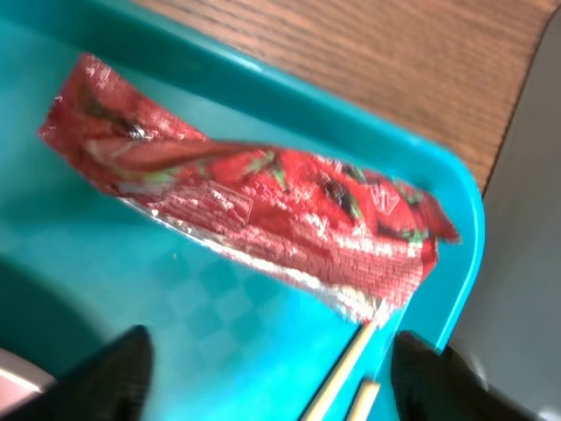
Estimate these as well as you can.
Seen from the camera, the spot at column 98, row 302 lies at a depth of 12.5 centimeters.
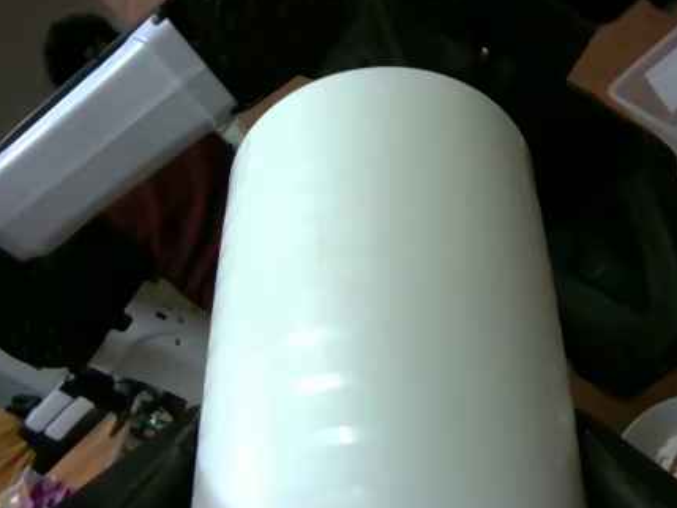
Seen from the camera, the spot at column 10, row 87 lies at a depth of 318.1 centimeters.
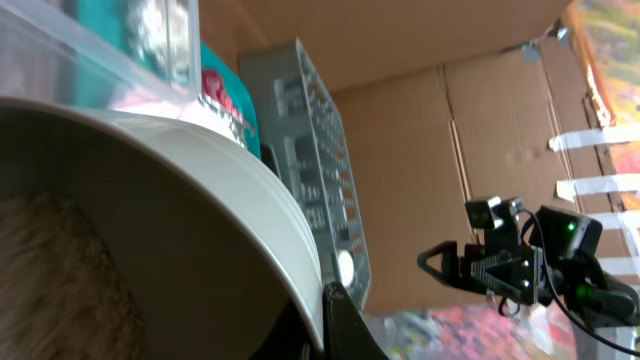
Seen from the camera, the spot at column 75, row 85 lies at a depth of 13.2 centimeters.
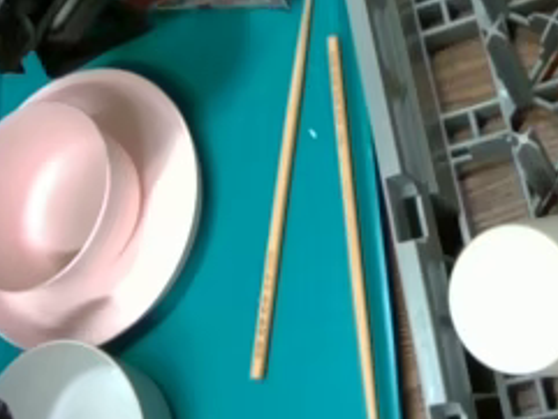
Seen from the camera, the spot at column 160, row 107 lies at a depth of 48.0 centimeters.
